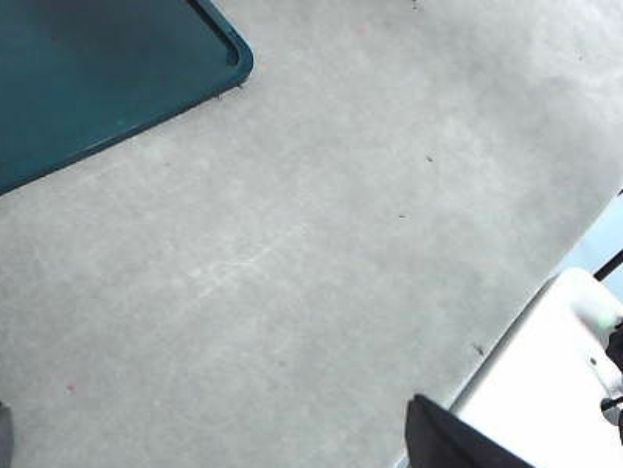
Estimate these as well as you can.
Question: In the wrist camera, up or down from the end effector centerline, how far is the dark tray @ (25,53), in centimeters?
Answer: Up by 3.1 centimetres

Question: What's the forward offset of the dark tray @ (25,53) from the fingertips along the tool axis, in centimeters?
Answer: 34.9 centimetres

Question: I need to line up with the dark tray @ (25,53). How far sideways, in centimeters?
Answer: Left by 11.7 centimetres

